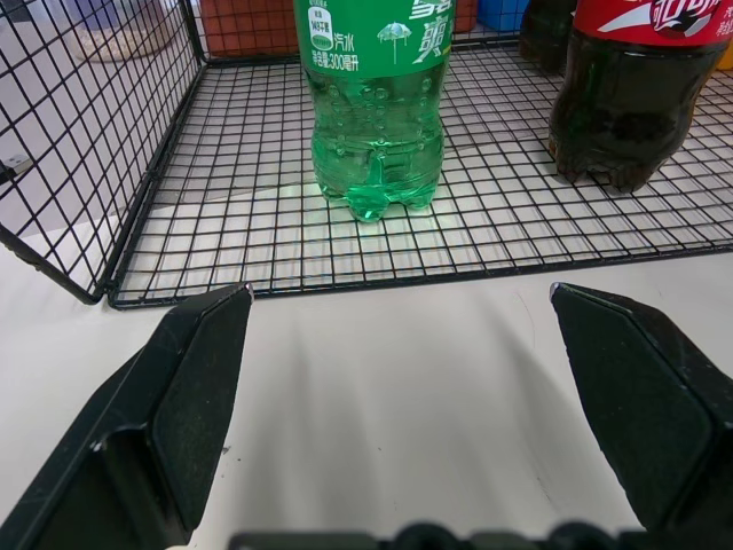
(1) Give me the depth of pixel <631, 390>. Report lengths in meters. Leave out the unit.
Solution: 0.075
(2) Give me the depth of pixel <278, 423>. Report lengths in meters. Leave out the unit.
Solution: 0.144
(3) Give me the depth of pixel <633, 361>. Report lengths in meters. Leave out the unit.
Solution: 0.074
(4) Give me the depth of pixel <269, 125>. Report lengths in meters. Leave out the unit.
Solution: 0.290
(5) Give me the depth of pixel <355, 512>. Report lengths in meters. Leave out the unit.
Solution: 0.124
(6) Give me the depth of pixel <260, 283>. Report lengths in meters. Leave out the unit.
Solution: 0.188
